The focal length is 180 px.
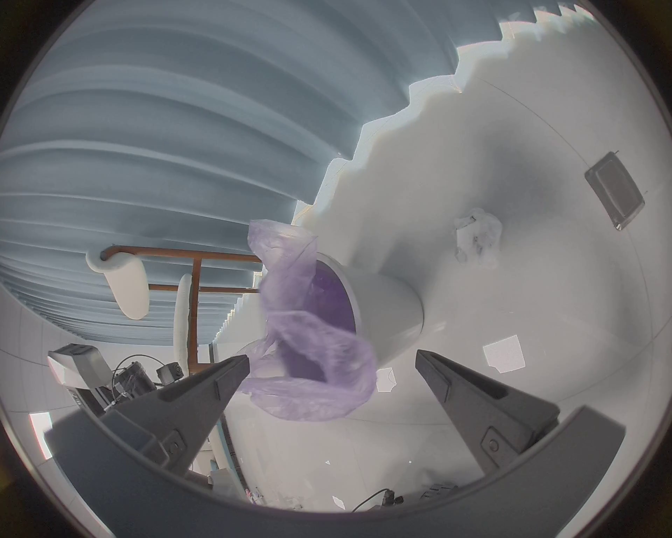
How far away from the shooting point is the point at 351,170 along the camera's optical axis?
0.545m

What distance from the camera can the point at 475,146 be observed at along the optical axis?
0.274 metres

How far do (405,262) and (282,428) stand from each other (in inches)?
41.33

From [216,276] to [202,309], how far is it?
770mm

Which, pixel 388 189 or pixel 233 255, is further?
pixel 233 255

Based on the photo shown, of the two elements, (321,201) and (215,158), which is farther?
(321,201)

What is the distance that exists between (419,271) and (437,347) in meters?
0.159

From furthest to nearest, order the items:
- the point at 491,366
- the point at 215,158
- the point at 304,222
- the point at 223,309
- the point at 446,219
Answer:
the point at 223,309 → the point at 304,222 → the point at 215,158 → the point at 446,219 → the point at 491,366

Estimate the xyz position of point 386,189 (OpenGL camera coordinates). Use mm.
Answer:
(134, 209, -442)

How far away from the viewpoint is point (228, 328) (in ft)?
6.096

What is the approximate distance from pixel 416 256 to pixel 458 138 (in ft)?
0.947

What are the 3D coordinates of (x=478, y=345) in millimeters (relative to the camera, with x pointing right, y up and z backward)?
(258, -135, -261)

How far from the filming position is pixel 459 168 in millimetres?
305

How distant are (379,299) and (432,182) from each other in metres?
0.304

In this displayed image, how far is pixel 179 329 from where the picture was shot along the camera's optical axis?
0.387 metres

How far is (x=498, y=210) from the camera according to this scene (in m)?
0.251

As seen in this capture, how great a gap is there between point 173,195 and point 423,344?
810mm

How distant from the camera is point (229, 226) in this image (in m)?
0.698

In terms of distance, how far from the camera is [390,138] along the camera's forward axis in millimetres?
437

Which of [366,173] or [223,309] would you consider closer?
[366,173]

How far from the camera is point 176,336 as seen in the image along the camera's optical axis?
379mm

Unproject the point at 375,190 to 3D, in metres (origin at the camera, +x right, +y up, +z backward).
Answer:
(0.110, 0.219, -0.471)

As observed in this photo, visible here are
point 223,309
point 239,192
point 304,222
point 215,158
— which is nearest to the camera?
point 215,158
